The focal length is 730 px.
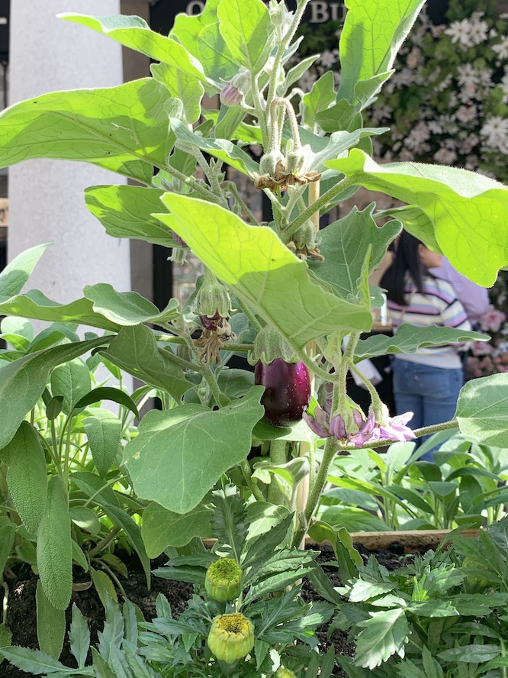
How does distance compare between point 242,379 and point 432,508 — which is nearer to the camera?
point 242,379

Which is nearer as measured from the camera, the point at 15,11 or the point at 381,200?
the point at 15,11

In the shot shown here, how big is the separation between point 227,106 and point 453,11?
4.48 m

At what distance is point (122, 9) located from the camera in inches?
172

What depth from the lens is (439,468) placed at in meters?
1.08

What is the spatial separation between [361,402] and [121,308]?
3.56 meters

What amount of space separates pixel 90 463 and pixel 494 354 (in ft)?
12.7

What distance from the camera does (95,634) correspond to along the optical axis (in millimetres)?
736

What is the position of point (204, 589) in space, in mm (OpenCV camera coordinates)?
(-44, 214, 634)

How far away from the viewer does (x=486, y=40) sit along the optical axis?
452cm

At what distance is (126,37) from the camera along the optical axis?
52 centimetres

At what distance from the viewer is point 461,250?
19.3 inches

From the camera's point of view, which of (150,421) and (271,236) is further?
(150,421)

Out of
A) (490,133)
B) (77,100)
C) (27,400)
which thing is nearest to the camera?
(77,100)

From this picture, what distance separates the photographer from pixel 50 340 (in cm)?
70

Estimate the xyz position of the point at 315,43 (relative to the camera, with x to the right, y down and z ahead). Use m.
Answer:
(0.39, -1.86, 4.49)

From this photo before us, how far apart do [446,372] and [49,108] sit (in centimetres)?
280

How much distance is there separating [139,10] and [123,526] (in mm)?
4435

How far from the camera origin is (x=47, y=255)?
2115 millimetres

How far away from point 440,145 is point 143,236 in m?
4.31

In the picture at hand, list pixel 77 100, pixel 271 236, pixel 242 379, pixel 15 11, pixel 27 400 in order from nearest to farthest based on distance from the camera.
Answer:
1. pixel 271 236
2. pixel 77 100
3. pixel 27 400
4. pixel 242 379
5. pixel 15 11

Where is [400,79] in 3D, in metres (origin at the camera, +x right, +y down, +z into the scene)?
(0.94, -1.66, 4.61)

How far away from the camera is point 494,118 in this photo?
453 centimetres
